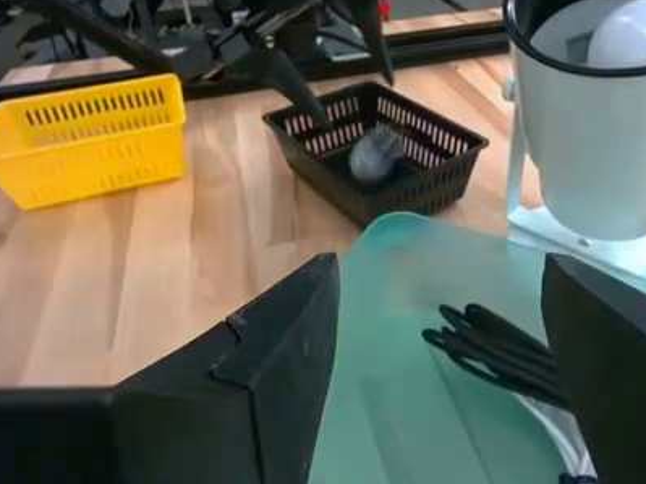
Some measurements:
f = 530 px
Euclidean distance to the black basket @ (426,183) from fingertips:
26.3 centimeters
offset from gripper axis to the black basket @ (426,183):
0.8 centimeters to the right, then 6.9 centimeters down
